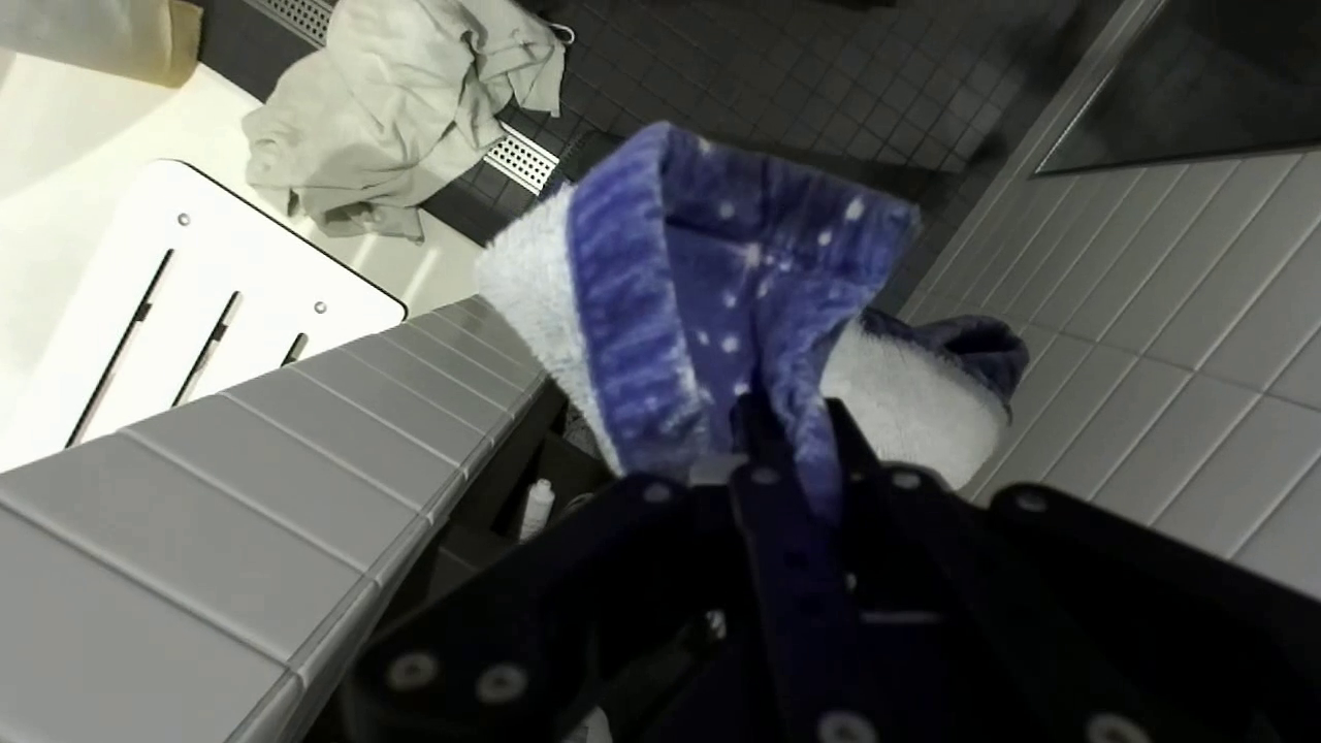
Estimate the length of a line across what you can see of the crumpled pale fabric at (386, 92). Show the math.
Actual size ≈ 33.2 cm
Edges: (323, 41), (475, 165)
Apparent size = √((475 - 323)² + (165 - 41)²) = 196 px
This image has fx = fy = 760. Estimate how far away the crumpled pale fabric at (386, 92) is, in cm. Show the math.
Depth = focal length × actual size / apparent size = 760 × 33.2 / 196 = 128.7 cm
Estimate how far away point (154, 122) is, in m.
1.323
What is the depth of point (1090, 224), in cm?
94.2
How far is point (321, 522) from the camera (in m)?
0.378
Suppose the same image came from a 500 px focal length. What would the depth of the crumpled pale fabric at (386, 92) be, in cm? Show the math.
Depth = focal length × actual size / apparent size = 500 × 33.2 / 196 = 84.7 cm
